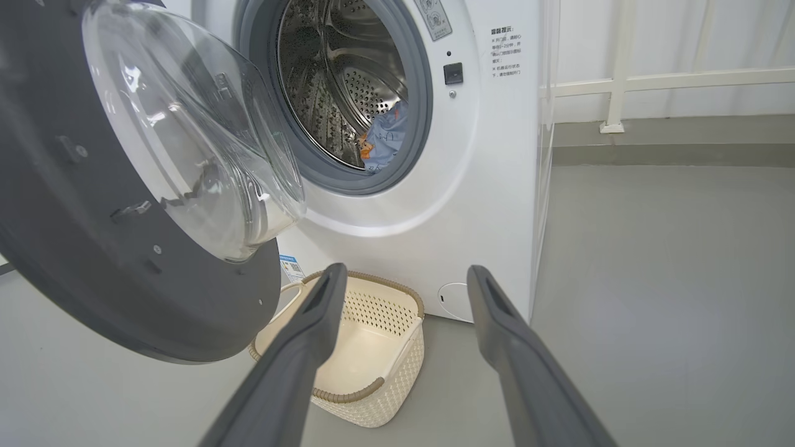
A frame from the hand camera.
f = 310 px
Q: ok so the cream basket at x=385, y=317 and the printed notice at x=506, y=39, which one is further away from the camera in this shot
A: cream basket
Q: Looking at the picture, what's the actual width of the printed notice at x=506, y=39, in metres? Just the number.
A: 0.029
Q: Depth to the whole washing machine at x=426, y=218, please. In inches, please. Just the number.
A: 18.7
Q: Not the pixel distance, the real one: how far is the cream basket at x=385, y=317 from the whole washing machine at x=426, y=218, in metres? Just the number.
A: 0.239
